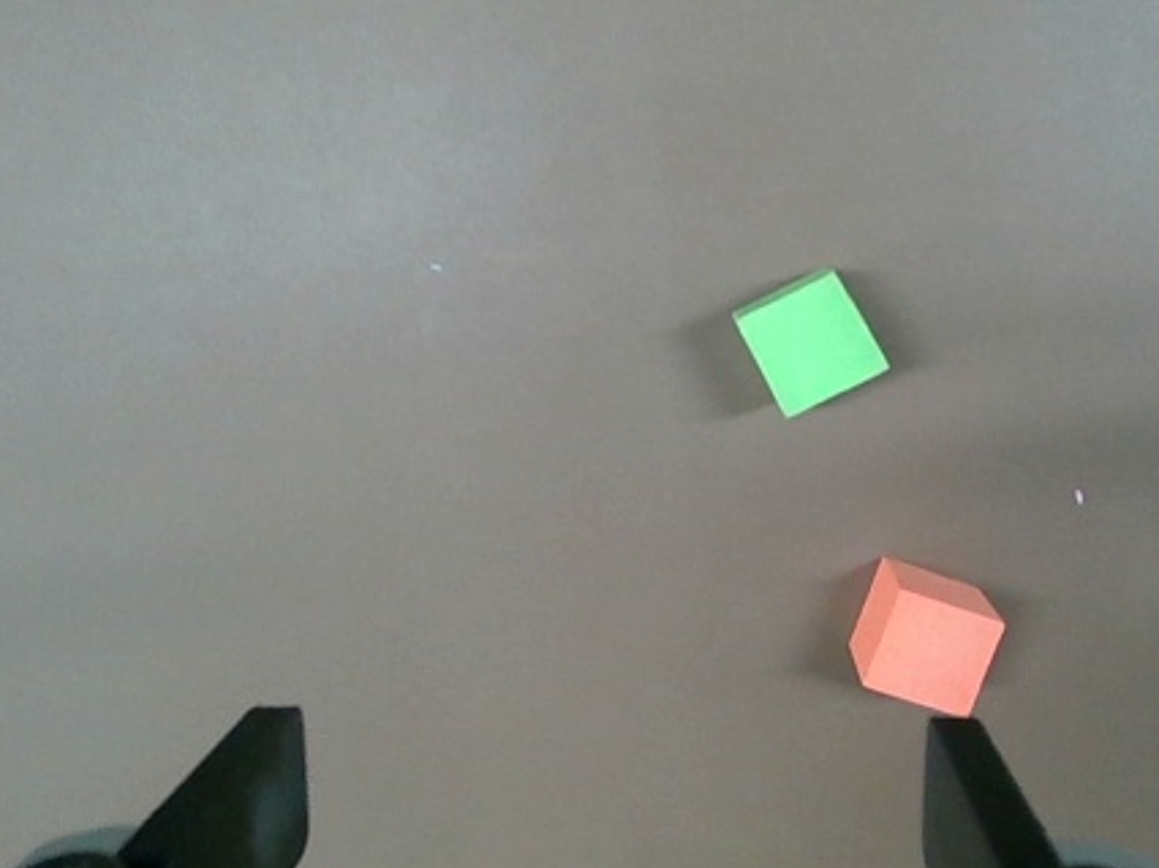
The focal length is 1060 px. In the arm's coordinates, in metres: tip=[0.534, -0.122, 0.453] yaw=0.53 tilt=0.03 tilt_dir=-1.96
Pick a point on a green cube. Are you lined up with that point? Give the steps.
Green cube: at (812, 344)
Spot straight below the gripper: (686, 393)
Error right in the image ≈ 0.068 m
Error up in the image ≈ 0.032 m
Image right, in the arm's axes = (cos(yaw), sin(yaw)) = (cos(0.53), sin(0.53)) = (0.863, 0.506)
Image up, in the arm's axes = (-sin(yaw), cos(yaw)) = (-0.506, 0.863)
Move = error right * image right + error up * image up = 0.068 * (0.863, 0.506) + 0.032 * (-0.506, 0.863) = (0.042, 0.062) m
New position = tip + move = (0.534, -0.122) + (0.042, 0.062) = (0.576, -0.060) m
Length of the move = sqrt(0.042^2 + 0.062^2) = 0.075 m
Lined up (within 0.02 m)? 0.075 >= 0.02, so no
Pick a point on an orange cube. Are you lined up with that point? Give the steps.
Orange cube: at (926, 635)
Spot straight below the gripper: (686, 393)
Error right in the image ≈ 0.130 m
Error up in the image ≈ -0.130 m
Image right, in the arm's axes = (cos(yaw), sin(yaw)) = (cos(0.53), sin(0.53)) = (0.863, 0.506)
Image up, in the arm's axes = (-sin(yaw), cos(yaw)) = (-0.506, 0.863)
Move = error right * image right + error up * image up = 0.130 * (0.863, 0.506) + (-0.130) * (-0.506, 0.863) = (0.178, -0.046) m
New position = tip + move = (0.534, -0.122) + (0.178, -0.046) = (0.712, -0.168) m
Length of the move = sqrt(0.178^2 + (-0.046)^2) = 0.184 m
Lined up (within 0.02 m)? 0.184 >= 0.02, so no
